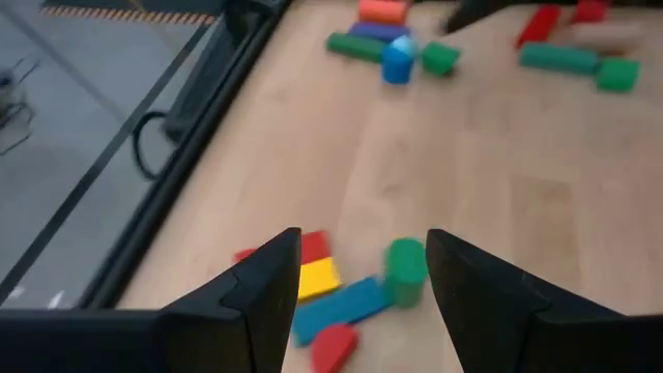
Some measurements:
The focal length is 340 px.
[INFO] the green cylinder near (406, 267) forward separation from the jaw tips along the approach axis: 7.8 cm
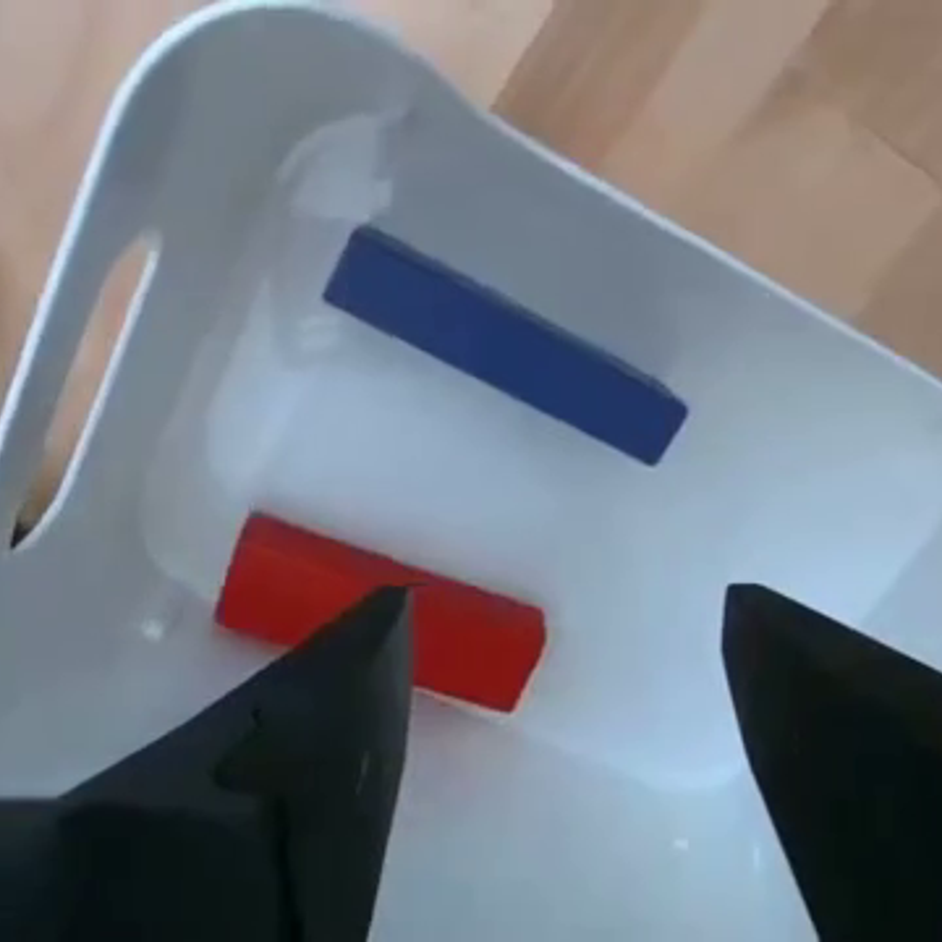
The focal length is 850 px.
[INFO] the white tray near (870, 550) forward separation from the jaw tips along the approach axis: 10.0 cm
